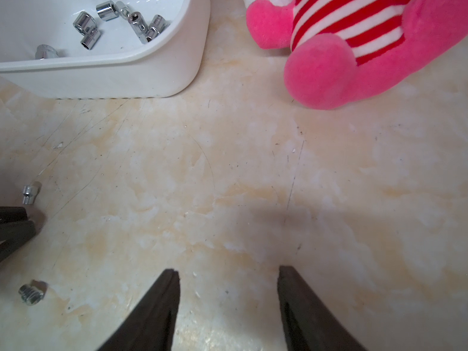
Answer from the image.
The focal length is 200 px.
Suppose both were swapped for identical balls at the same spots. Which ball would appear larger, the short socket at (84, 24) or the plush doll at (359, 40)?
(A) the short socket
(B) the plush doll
B
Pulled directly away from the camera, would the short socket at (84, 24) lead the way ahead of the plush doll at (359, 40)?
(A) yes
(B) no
A
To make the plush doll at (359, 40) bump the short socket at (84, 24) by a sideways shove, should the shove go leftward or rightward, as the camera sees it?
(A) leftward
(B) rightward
A
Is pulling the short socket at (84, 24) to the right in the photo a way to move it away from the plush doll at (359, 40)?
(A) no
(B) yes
A
